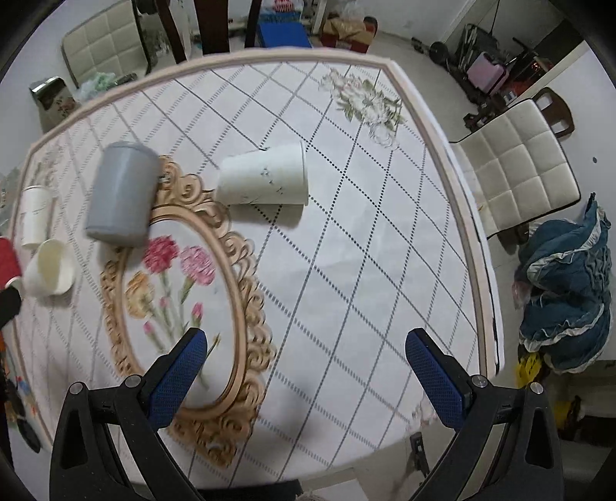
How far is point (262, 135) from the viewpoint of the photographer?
29.1 centimetres

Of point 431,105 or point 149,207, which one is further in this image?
point 431,105

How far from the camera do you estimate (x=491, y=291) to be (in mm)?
317

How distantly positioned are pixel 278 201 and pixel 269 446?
11.63 inches

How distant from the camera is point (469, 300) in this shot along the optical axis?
306mm

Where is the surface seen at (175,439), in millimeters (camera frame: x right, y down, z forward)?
(-168, 232, 208)

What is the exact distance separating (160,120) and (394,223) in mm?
387

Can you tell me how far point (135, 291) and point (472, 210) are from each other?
0.524 meters

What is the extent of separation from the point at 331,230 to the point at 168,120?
30.2cm

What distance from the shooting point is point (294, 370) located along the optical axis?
25.1 centimetres

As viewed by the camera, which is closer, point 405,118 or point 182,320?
point 182,320

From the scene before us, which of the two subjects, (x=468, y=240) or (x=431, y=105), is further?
(x=431, y=105)

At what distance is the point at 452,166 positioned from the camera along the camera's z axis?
1.117ft

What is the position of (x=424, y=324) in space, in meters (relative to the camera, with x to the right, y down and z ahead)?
(0.163, 0.085, 0.286)

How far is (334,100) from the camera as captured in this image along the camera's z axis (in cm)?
32.3

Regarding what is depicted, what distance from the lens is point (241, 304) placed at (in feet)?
0.834

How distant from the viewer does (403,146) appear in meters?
0.329
